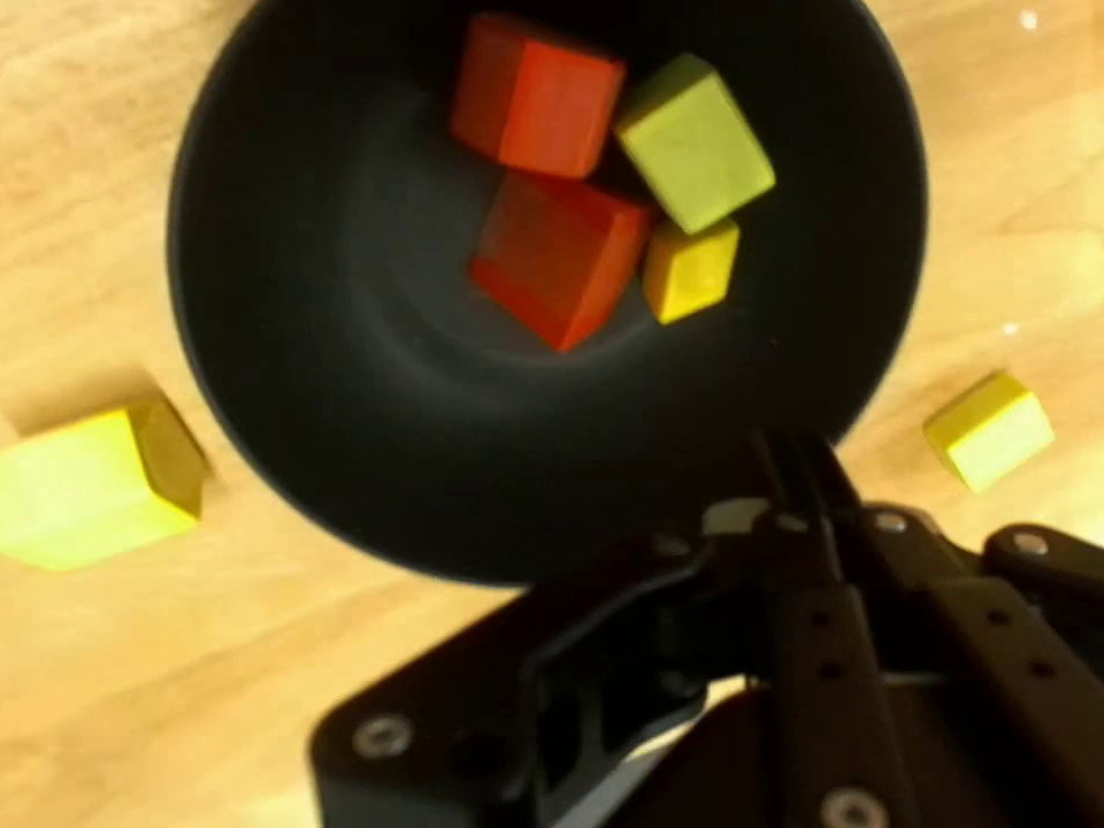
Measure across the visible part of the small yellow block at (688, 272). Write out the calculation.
True span ≈ 2.6 cm
Opposite edges: (643, 277), (731, 268)
Span in the image = √((731 − 643)² + (277 − 268)²) = 88 px
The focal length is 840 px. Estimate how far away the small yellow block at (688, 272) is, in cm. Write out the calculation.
Distance = focal length × true span / span in the image = 840 × 2.6 / 88 = 24.8 cm
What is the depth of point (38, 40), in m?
0.20
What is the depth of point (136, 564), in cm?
27.2
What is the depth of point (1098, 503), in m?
0.38
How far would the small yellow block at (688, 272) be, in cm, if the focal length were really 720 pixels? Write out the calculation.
Distance = focal length × true span / span in the image = 720 × 2.6 / 88 = 21.3 cm
